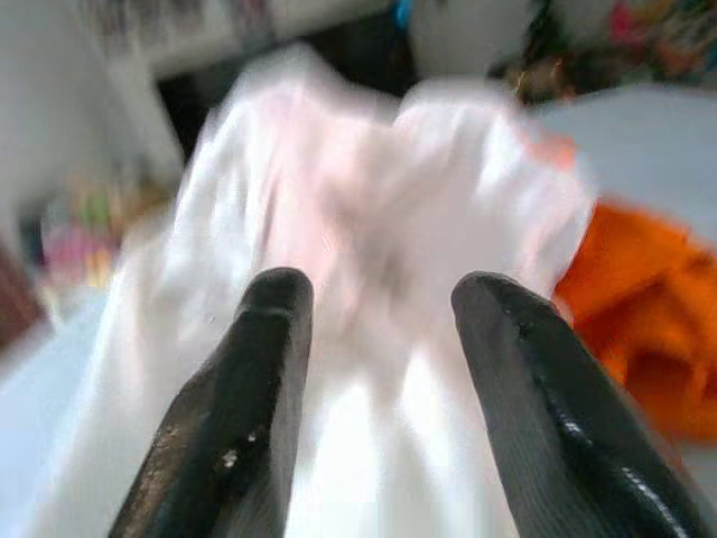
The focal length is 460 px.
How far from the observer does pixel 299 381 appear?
7.8 cm

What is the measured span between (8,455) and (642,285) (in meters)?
0.37

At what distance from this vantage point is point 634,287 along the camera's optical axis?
0.20 meters

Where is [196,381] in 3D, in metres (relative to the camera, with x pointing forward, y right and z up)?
(0.066, -0.024, -0.016)

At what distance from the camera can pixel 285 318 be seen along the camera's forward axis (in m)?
0.08

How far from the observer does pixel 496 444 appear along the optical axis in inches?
3.14

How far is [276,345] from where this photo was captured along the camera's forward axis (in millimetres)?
69

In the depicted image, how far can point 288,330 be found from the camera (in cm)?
7.3

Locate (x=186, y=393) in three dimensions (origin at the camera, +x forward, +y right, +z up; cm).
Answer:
(6.4, -2.5, -1.7)

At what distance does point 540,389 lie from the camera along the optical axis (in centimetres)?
6.2

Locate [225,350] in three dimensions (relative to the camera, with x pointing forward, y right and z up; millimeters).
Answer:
(69, -21, -12)

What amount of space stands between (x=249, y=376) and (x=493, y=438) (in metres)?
0.05

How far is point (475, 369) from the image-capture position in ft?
0.32

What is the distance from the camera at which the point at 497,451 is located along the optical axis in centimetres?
7.9
